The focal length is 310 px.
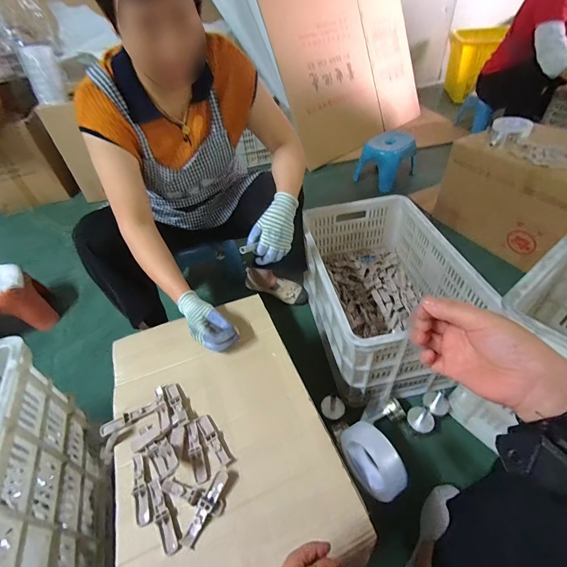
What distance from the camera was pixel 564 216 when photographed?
0.978m

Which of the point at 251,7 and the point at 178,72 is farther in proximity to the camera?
the point at 251,7

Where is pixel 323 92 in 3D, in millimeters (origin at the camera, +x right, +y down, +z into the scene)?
(233, -1110, 1827)

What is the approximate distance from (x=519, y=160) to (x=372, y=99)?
1309 millimetres

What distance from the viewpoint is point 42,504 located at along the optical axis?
52.9 cm

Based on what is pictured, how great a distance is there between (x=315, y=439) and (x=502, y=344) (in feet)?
1.183

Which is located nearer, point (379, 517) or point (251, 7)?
point (379, 517)

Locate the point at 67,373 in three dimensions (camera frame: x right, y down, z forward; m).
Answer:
(-0.694, 0.290, 1.007)

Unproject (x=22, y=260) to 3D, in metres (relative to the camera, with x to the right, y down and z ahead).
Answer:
(-1.218, -0.105, 1.461)

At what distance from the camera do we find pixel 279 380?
0.606 m

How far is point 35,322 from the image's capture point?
3.634ft

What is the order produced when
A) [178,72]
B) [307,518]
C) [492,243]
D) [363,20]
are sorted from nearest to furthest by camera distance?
[307,518]
[178,72]
[492,243]
[363,20]

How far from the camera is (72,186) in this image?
73.03 inches

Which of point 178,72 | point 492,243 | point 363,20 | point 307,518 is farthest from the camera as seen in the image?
point 363,20

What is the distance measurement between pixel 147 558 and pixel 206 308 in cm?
39.6

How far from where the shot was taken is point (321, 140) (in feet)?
6.152

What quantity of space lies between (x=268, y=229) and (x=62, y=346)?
877 mm

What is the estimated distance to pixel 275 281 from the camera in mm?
1138

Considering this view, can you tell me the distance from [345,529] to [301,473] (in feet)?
0.302

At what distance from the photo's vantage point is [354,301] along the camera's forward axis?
98.3cm

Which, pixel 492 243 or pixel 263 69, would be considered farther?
pixel 263 69

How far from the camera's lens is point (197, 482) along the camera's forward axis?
19.35 inches

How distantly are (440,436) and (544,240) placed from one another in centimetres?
78.8
